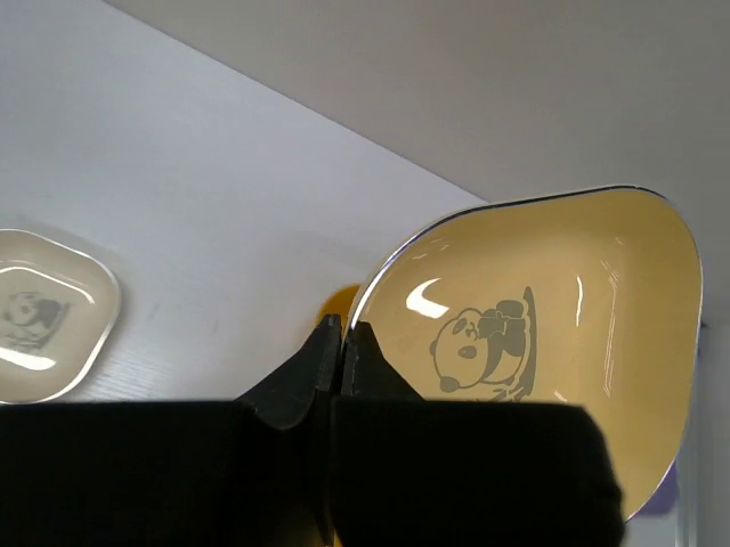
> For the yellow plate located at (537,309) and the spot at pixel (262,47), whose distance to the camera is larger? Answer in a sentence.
From the camera's viewpoint, the farther of the yellow plate located at (537,309) and the spot at pixel (262,47) is the spot at pixel (262,47).
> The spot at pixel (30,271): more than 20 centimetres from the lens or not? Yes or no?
Yes.
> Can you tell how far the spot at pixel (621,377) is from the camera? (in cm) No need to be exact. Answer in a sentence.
The depth of the spot at pixel (621,377) is 19 centimetres.
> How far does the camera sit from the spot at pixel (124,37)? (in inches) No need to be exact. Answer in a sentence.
The depth of the spot at pixel (124,37) is 21 inches.
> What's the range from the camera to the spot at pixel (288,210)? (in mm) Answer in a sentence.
The spot at pixel (288,210) lies at roughly 549 millimetres from the camera.
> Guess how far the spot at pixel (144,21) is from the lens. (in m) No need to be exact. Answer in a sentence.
Along the camera's viewing axis, the spot at pixel (144,21) is 0.53 metres out.
